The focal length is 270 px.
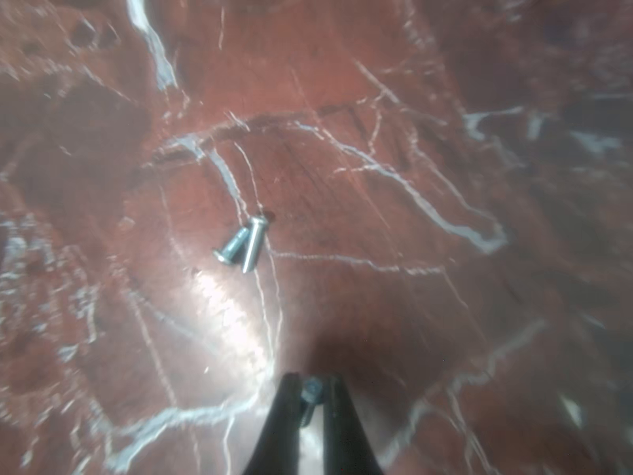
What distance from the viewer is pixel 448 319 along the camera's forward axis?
0.107 m

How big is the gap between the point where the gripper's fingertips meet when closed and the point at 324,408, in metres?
0.011

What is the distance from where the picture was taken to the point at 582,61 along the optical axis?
0.333 ft

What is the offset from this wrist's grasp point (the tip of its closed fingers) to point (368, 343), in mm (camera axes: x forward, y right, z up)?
(13, 23, 10)

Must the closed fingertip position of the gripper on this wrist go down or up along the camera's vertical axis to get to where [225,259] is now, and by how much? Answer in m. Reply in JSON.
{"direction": "up", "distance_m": 0.041}

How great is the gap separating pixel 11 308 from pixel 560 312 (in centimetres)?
23.5

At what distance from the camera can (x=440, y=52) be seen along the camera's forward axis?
105 millimetres

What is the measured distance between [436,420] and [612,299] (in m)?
0.078

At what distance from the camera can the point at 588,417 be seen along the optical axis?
10.3cm

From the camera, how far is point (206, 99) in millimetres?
112

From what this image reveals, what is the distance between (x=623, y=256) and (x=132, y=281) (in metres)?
0.196

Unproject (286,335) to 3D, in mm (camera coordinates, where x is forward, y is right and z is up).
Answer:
(111, -13, -38)

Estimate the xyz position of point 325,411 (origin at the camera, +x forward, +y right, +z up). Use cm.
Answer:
(9.3, 0.3, -5.6)

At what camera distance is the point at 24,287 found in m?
0.120

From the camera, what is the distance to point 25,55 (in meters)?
0.118

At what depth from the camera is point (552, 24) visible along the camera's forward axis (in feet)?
0.334

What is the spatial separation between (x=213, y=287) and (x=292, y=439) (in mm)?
66

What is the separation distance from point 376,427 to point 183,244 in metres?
0.107

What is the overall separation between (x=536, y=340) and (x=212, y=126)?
0.152 meters

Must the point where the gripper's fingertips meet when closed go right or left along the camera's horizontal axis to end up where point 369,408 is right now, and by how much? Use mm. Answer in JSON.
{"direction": "right", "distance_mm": 23}

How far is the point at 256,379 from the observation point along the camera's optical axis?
11.2 centimetres

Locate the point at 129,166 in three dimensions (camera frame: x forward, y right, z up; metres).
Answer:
(0.115, -0.083, 0.029)
